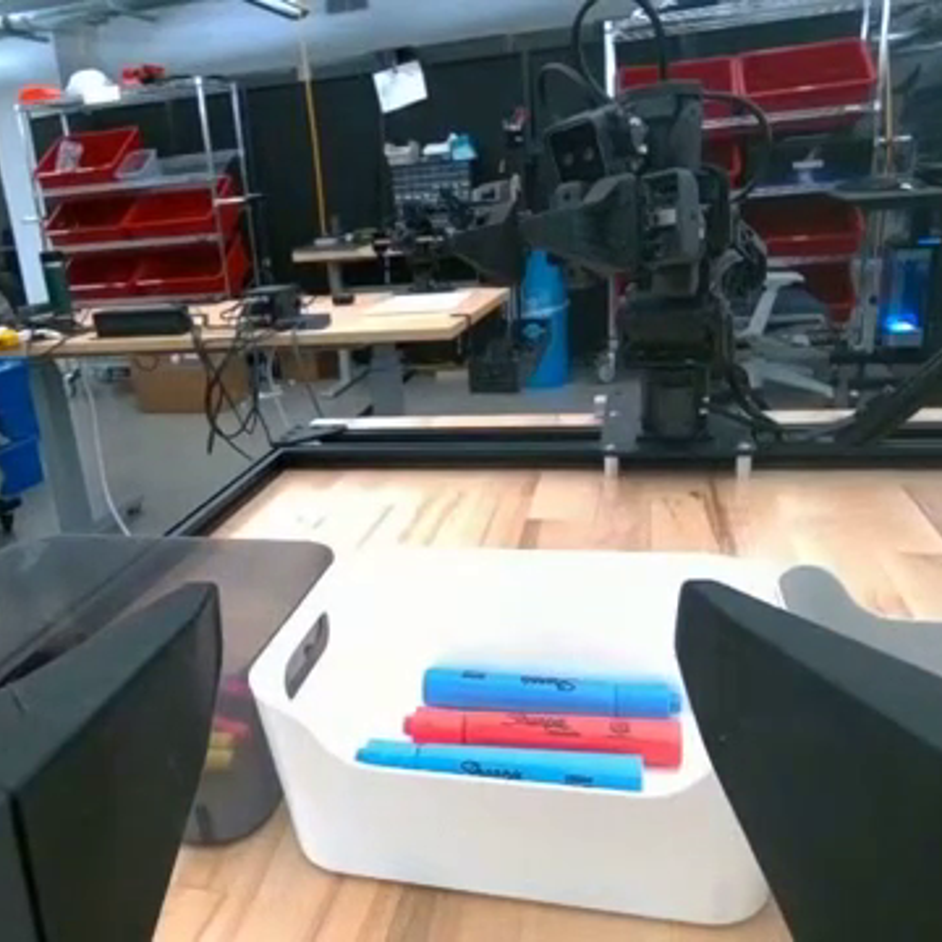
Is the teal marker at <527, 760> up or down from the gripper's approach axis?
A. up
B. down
B.
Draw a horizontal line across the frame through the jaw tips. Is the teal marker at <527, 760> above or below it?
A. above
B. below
B.
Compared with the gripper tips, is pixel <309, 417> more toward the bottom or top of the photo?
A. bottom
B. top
B.
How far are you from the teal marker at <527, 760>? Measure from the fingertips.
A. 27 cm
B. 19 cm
A.
